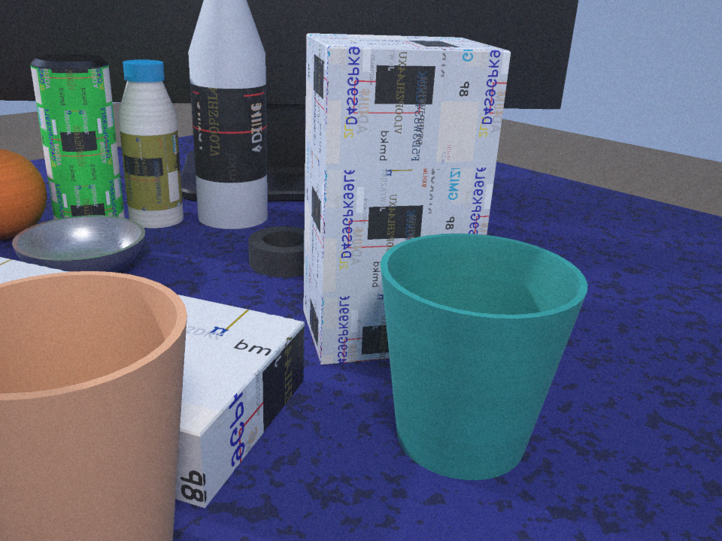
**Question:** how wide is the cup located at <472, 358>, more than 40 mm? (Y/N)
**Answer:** Y

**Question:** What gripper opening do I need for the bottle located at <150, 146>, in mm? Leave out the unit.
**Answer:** 43

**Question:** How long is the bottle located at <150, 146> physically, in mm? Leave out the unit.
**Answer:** 132

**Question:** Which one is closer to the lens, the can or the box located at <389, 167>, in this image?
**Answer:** box

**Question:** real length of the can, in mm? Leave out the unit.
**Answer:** 118

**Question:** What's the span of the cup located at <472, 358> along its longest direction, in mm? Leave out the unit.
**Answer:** 112

